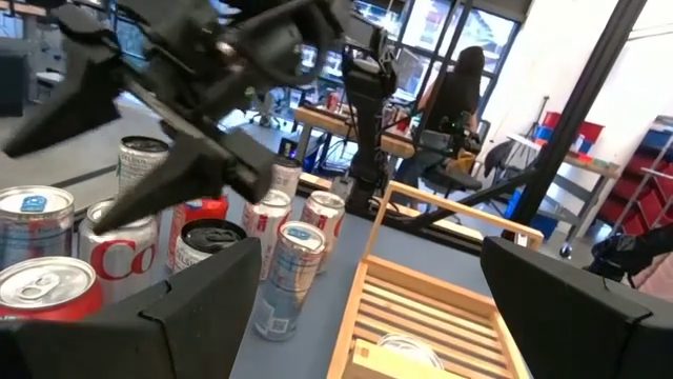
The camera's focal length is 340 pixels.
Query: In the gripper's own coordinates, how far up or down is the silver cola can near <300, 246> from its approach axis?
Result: Move 0.119 m down.
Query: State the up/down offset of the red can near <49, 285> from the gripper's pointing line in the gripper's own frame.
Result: 0.081 m down.
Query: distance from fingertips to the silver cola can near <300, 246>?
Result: Around 0.255 m, I'd say.
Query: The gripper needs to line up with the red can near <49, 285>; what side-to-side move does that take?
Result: Probably 0.206 m to the left.
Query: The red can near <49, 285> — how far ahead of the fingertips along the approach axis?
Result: Something like 0.094 m.
